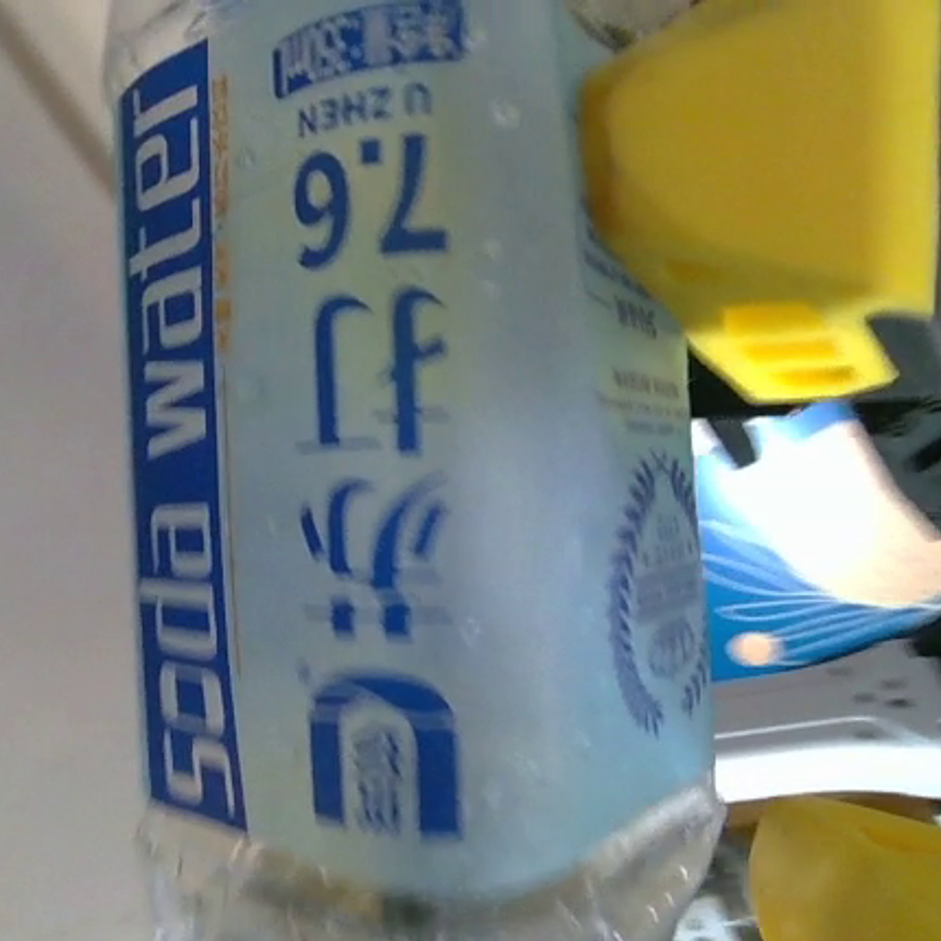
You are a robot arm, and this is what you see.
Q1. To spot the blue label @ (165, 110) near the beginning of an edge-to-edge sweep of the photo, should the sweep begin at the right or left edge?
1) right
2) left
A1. 2

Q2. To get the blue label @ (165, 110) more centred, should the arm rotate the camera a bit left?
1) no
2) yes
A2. 2

